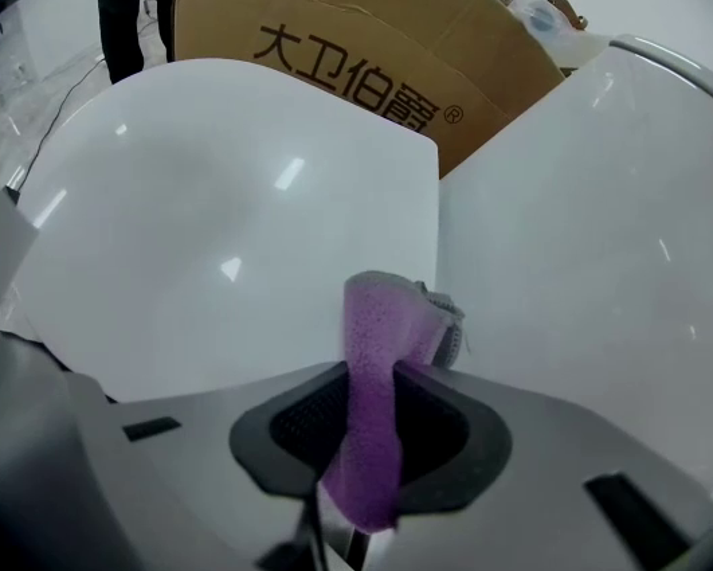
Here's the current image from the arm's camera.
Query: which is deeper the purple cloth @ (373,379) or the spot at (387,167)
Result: It would be the spot at (387,167).
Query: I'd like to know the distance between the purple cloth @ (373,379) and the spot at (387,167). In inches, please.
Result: roughly 7.5in
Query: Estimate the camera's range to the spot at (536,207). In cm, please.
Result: Its depth is about 12.3cm.
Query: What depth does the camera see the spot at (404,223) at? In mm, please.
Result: Roughly 168mm from the viewpoint.
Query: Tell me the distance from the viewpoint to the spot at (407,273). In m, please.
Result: Looks like 0.154m.
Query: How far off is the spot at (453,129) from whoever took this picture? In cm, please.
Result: About 28.1cm.
